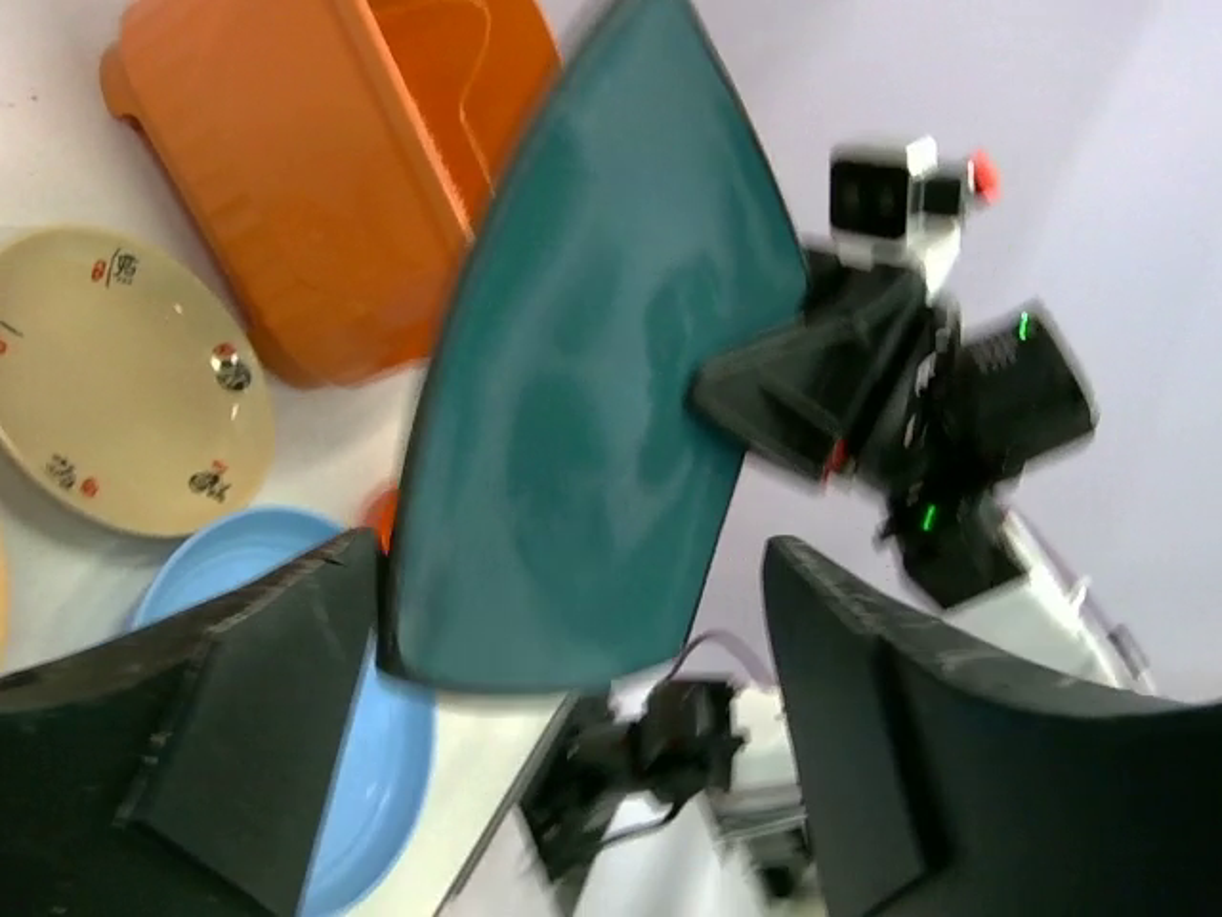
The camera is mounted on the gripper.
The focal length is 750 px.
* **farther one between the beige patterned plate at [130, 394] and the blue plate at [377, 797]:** The blue plate.
